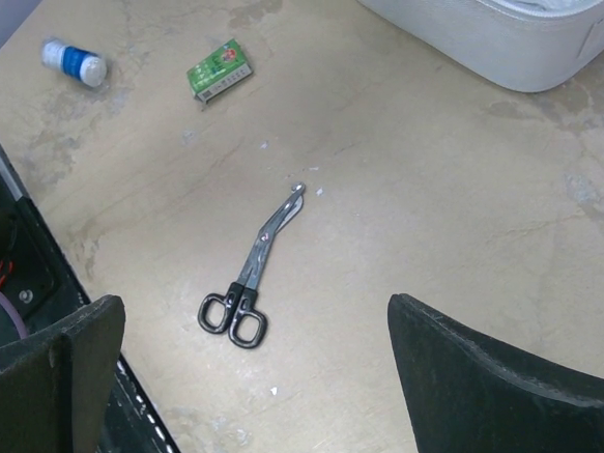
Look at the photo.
How far off is the small green box from whoever took this picture (centimetres)? Tell me briefly.
Depth: 41.9 centimetres.
I want to know how far the scissors is from the camera. (Unit: centimetres) Tell me briefly.
It's about 38.0 centimetres away.
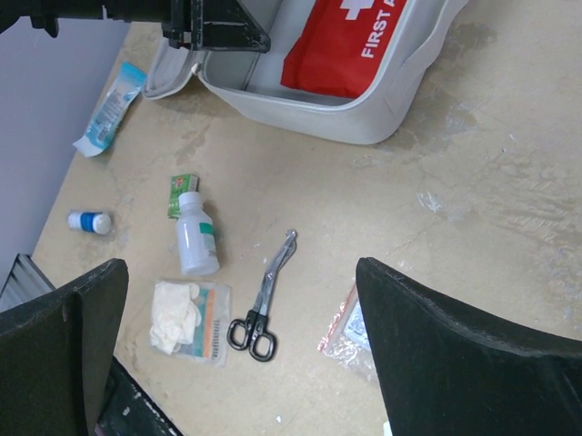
How far off is the bottle seen at [199, 262] from whoever took this picture (centimetres)? Tell me briefly.
Depth: 45.2 centimetres.
I want to know how far the red pouch is from the camera. (Unit: centimetres) Tell me briefly.
It's about 41.2 centimetres away.
